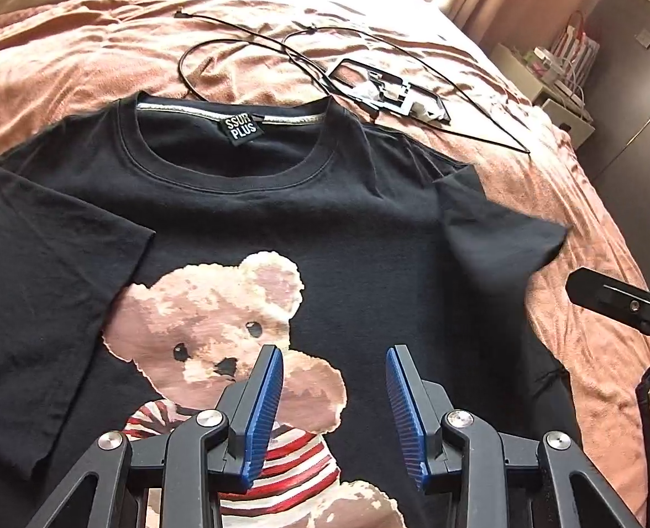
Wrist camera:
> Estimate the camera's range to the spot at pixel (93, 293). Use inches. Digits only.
7
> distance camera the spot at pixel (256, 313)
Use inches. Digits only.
8
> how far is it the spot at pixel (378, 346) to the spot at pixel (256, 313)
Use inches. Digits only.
3
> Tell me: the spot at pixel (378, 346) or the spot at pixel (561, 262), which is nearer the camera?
spot at pixel (378, 346)
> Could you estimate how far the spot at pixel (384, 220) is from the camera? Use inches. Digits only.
11
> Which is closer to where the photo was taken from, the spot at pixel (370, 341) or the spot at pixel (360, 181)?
spot at pixel (370, 341)
